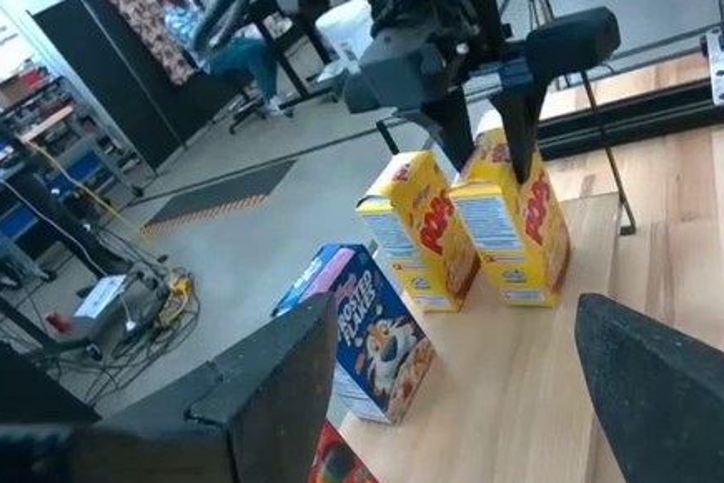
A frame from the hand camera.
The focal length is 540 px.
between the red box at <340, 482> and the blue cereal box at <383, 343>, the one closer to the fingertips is the red box.
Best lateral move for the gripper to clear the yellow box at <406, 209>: right.
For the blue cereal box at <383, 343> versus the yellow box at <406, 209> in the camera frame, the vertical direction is down.
